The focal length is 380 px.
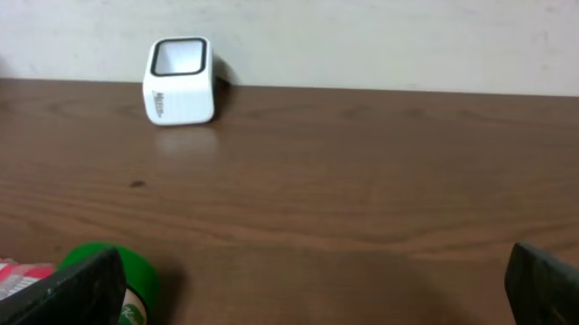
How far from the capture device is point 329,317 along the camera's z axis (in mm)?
271

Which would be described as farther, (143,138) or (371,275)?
(143,138)

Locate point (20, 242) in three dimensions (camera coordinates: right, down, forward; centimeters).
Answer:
(-23.5, 7.0, 34.8)

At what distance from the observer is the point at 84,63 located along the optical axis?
0.65m

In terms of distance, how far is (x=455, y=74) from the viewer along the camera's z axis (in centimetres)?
55.9

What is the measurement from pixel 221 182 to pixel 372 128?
20.9 cm

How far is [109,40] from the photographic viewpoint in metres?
0.62

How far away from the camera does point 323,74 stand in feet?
1.95

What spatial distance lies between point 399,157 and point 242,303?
243mm

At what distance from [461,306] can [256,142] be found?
291 millimetres

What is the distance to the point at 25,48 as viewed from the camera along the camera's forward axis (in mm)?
650

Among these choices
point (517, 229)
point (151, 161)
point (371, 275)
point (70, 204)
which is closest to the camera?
point (371, 275)

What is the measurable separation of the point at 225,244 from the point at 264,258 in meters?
0.04

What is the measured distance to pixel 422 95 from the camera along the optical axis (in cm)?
56.7

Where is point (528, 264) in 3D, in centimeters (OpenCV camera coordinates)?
(5.5, 2.3, 8.5)

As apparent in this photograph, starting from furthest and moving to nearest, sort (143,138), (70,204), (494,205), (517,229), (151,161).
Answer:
(143,138), (151,161), (70,204), (494,205), (517,229)

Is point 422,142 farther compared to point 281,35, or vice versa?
point 281,35

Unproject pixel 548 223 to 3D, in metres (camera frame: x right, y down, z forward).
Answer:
(0.235, 0.056, 0.333)

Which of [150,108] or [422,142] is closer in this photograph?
[422,142]

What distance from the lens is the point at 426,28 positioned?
0.53 m

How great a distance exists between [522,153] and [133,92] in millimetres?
560

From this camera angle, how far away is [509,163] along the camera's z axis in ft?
1.35

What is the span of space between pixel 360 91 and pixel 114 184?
0.37m
